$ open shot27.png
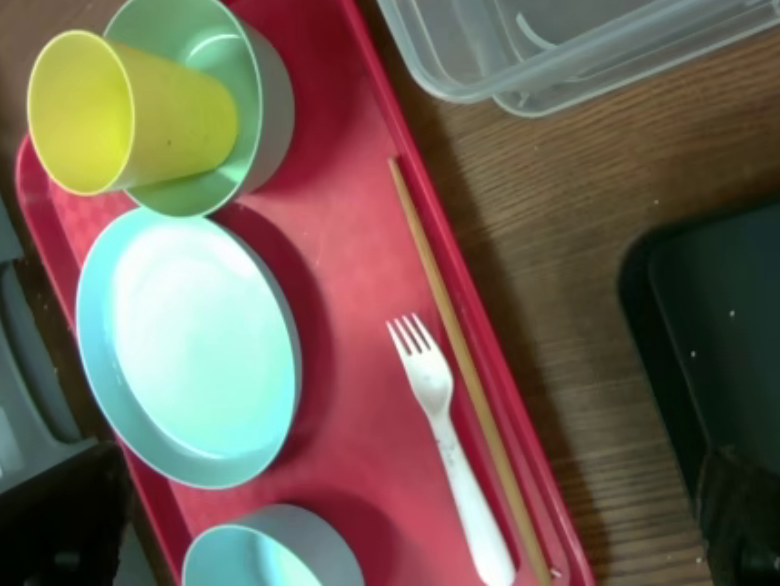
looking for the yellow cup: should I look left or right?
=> Left.
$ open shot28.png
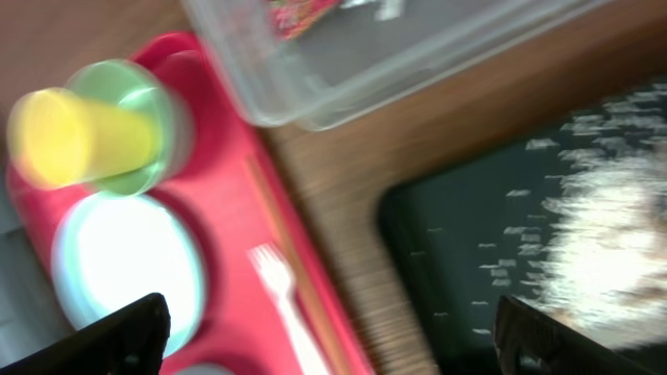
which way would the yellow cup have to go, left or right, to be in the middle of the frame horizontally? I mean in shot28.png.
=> Right.
